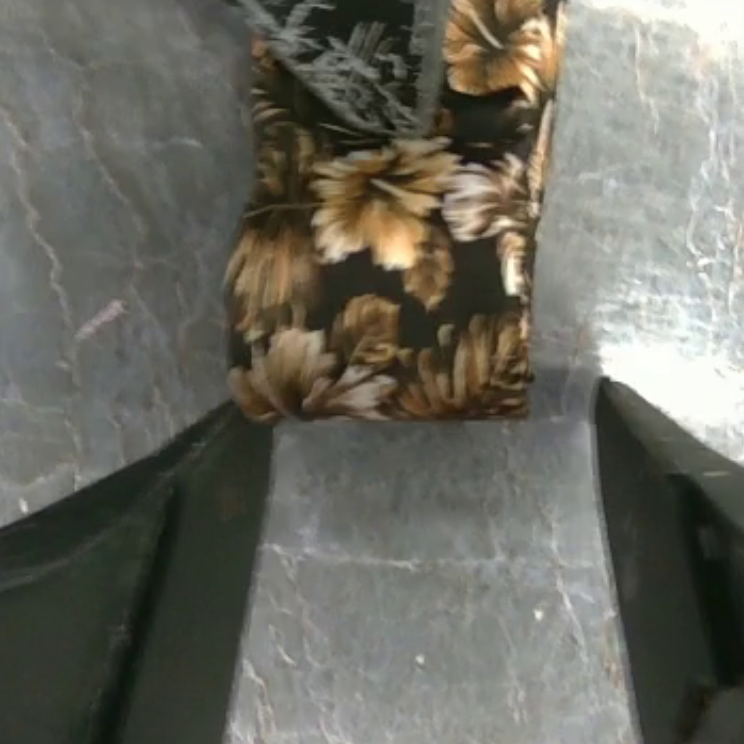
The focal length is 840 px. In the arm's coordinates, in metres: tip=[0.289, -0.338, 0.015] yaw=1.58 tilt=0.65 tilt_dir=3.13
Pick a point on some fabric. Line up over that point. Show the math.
Fabric: at (380, 269)
Going straight down, the gripper lands at: (433, 393)
Error right in the picture ≈ -0.007 m
Error up in the picture ≈ 0.031 m
Picture right, in the arm's axes = (cos(yaw), sin(yaw)) = (cos(1.58), sin(1.58)) = (-0.009, 1.000)
Picture up, in the arm's axes = (-sin(yaw), cos(yaw)) = (-1.000, -0.009)
Move = error right × picture right + error up × picture up = -0.007 × (-0.009, 1.000) + 0.031 × (-1.000, -0.009) = (-0.031, -0.007) m
Target = tip + move = (0.289, -0.338) + (-0.031, -0.007) = (0.258, -0.345) m
Length of the move = √((-0.031)² + (-0.007)²) = 0.032 m
Lined up to begin with (within 0.02 m)? 0.032 ≥ 0.02, so no
